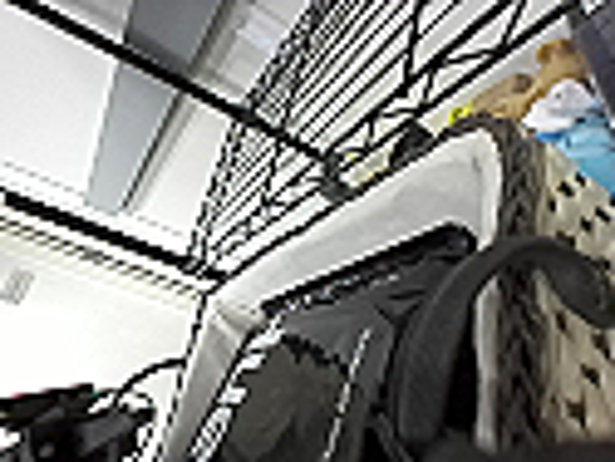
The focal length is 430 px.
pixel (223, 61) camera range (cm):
80.5
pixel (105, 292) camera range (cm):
275.7
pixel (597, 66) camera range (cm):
41.5
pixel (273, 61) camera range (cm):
75.8
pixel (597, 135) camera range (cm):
39.9
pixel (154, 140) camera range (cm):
105.8
